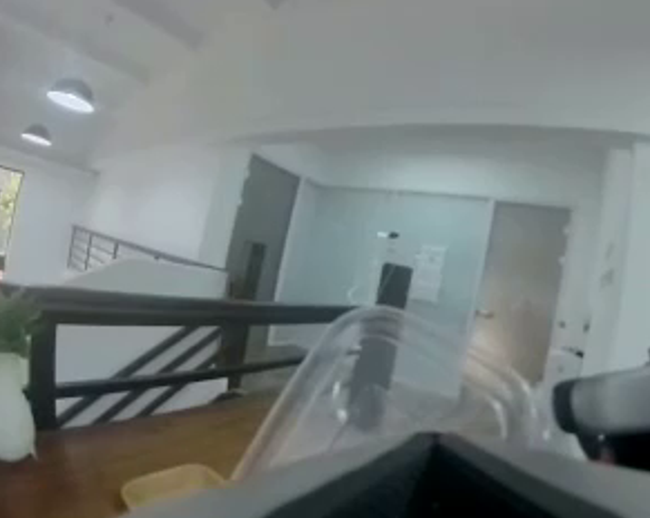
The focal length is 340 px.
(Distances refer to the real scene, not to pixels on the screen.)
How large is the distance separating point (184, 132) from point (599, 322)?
4.56m

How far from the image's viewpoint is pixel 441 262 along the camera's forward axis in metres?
3.95

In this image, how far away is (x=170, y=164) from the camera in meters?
4.39

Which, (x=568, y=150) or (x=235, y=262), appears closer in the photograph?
(x=568, y=150)

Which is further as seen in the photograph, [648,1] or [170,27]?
[170,27]

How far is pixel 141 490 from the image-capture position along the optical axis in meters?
0.52

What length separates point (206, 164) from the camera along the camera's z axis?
3924 millimetres

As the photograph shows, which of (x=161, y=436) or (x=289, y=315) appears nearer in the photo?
(x=161, y=436)

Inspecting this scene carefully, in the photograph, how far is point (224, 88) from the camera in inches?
140.42

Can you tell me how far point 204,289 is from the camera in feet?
9.19

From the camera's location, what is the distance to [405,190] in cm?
433.4

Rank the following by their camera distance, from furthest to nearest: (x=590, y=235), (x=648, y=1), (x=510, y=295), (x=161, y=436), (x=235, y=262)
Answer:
1. (x=235, y=262)
2. (x=510, y=295)
3. (x=590, y=235)
4. (x=648, y=1)
5. (x=161, y=436)

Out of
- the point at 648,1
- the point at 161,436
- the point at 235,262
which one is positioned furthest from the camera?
the point at 235,262

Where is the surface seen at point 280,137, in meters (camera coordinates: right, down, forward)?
(-0.420, -1.069, 2.972)

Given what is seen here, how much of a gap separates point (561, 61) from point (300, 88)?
205.8 cm

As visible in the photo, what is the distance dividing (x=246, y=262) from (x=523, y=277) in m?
2.94

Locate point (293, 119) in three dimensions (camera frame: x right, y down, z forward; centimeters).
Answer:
(-29.1, -115.5, 276.4)

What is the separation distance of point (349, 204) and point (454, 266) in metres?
1.81

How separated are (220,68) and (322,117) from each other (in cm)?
203.2

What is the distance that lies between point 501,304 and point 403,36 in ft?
9.76

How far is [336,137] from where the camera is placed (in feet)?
8.72

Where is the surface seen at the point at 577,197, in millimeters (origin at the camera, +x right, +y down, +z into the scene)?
(2744, -720, 3013)

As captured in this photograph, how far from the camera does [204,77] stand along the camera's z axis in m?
3.93
